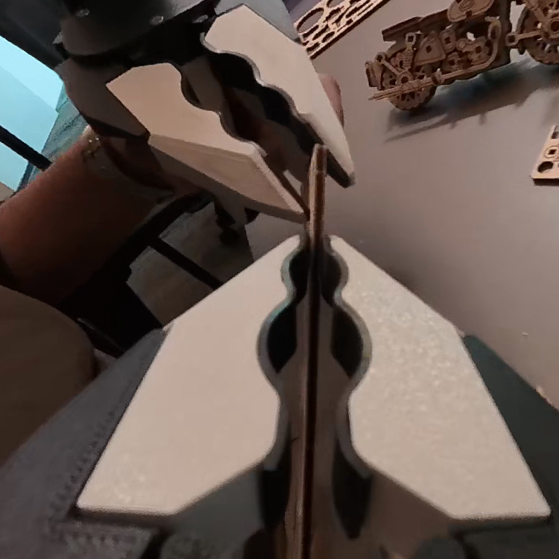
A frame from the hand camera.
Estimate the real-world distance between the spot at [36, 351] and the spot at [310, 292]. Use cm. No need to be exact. about 21 cm
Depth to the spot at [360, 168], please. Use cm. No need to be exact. about 31 cm
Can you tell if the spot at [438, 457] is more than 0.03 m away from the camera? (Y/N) Y
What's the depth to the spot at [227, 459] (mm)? about 71 mm
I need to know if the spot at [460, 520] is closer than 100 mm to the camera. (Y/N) Y
